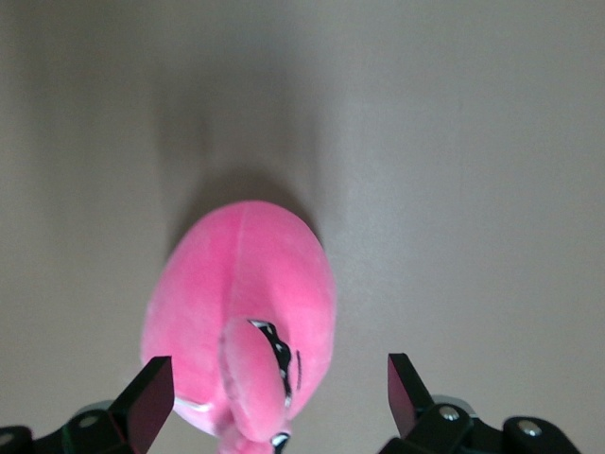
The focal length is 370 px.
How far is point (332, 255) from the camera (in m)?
0.36
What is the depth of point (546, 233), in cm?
35.2
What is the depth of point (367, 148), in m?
0.34
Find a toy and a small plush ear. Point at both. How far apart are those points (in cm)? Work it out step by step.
Toy: pixel (242, 306), depth: about 22.4 cm
Small plush ear: pixel (252, 382), depth: about 18.2 cm
Offset across the image: about 3.1 cm
Depth offset = 22.4 - 18.2 = 4.2 cm
Total distance = sqrt(offset across the image^2 + depth offset^2) = sqrt(3.1^2 + 4.2^2) = 5.2 cm
